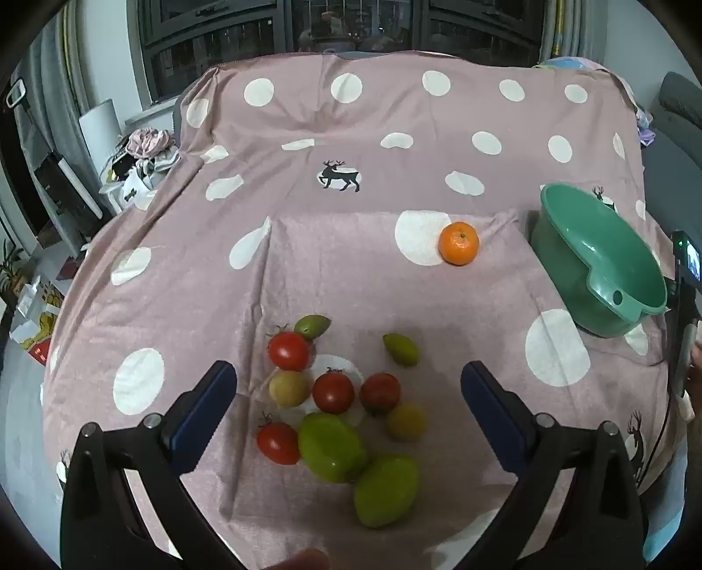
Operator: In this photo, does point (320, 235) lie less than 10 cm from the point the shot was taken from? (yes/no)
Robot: no
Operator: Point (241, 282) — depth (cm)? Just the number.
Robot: 23.0
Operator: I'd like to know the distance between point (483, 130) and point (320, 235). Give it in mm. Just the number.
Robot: 481
